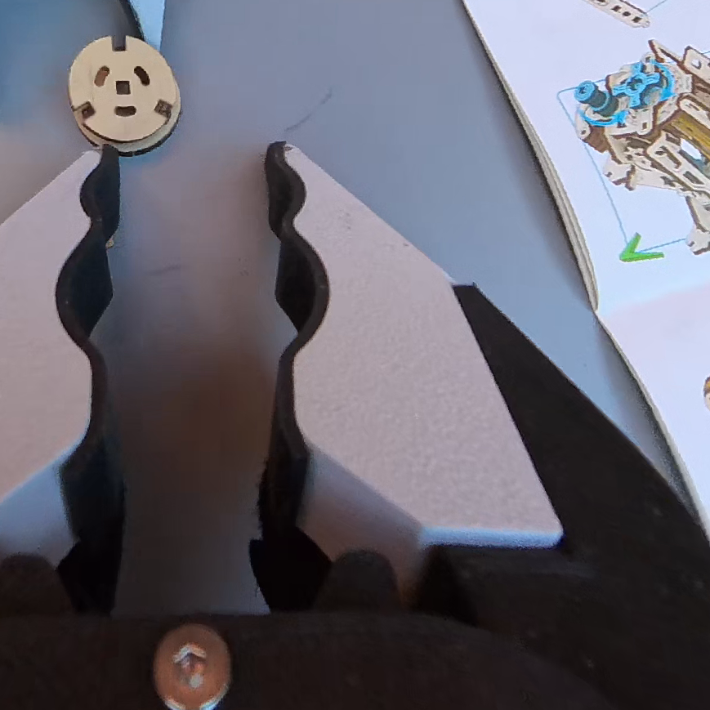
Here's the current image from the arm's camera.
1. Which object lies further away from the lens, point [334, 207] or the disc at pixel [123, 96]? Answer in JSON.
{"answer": "disc at pixel [123, 96]"}
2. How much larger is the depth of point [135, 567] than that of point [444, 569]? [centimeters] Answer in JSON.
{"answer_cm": 6.8}
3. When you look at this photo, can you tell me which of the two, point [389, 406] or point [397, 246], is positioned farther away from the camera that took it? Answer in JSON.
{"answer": "point [397, 246]"}
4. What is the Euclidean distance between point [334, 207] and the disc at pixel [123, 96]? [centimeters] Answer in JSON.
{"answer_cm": 6.2}
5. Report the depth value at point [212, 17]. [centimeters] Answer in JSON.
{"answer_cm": 14.9}
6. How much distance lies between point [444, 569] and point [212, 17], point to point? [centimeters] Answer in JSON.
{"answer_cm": 13.6}
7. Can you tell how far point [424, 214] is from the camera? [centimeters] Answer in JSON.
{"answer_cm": 15.9}
